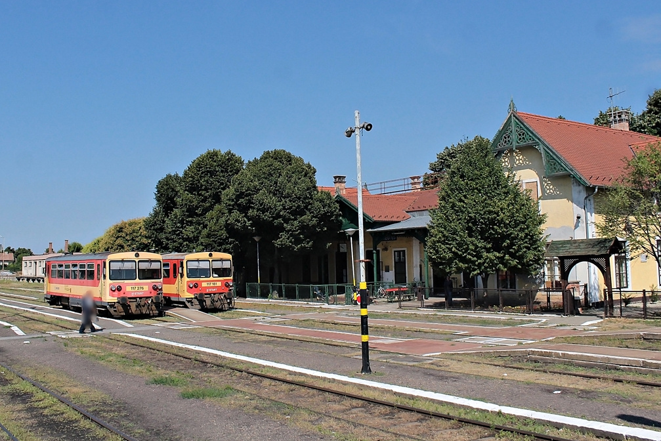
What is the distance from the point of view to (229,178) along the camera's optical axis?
1905 inches

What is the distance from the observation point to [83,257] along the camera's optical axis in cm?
2977

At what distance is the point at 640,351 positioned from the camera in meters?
14.3

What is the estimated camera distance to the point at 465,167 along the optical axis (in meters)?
27.6

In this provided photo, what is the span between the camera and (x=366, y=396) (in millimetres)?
10779

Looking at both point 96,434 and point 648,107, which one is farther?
point 648,107

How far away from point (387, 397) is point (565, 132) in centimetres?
2445

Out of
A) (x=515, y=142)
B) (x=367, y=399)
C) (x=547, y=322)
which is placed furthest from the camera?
(x=515, y=142)

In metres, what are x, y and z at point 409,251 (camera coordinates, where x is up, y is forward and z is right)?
(-1.83, 37.03, 4.65)

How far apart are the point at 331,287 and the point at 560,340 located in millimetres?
21137

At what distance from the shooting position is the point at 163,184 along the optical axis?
177 ft

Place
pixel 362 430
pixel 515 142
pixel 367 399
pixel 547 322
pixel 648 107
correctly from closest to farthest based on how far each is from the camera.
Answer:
1. pixel 362 430
2. pixel 367 399
3. pixel 547 322
4. pixel 515 142
5. pixel 648 107

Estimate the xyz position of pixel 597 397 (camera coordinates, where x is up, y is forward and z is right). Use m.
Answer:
(-2.88, 10.29, 4.34)

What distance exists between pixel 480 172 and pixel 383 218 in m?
11.9

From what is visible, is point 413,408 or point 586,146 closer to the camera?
point 413,408

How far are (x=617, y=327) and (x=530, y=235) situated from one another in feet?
22.1

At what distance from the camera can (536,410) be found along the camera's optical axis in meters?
9.46

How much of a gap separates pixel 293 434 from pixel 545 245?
65.2 feet

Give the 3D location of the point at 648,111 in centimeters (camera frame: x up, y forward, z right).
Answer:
(855, 4943, 2485)

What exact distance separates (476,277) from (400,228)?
492cm

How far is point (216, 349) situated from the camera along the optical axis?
17.5 metres

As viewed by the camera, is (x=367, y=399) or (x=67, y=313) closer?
(x=367, y=399)

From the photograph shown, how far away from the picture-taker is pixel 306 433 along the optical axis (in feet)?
28.6
